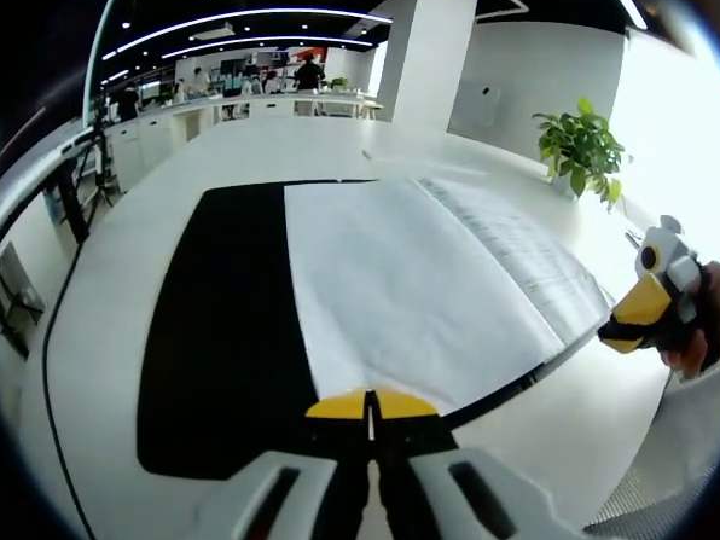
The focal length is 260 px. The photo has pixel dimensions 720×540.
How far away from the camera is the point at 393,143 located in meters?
0.595

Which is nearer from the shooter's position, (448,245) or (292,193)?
(448,245)

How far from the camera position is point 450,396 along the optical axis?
0.126 meters

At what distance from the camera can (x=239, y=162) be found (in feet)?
1.241

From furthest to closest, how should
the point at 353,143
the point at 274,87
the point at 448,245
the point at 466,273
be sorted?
the point at 274,87 > the point at 353,143 > the point at 448,245 > the point at 466,273

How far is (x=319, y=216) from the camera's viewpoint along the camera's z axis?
0.836 feet

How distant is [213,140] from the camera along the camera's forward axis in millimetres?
515

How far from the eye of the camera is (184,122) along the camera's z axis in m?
1.785

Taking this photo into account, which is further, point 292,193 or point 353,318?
point 292,193

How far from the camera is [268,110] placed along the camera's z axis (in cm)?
180.4

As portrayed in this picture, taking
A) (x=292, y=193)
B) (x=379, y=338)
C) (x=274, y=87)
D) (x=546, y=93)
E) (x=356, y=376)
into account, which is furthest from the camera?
(x=274, y=87)

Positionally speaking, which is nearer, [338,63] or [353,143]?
[353,143]

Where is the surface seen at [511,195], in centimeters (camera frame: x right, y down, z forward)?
(31.0, -15.6, 44.1)

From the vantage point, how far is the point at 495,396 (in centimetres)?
12.8

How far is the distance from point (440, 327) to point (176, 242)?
0.248 m

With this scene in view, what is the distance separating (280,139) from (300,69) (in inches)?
167.88

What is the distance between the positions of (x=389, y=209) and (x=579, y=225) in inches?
19.42

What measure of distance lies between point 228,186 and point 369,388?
1.007ft

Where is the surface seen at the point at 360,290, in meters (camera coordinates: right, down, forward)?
(0.000, 0.015, 0.182)

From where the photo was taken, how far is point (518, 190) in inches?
19.23

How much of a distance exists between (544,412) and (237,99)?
284.1 centimetres

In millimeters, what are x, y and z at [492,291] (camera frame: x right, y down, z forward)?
(111, 18, 193)

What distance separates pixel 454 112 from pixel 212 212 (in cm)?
380.1
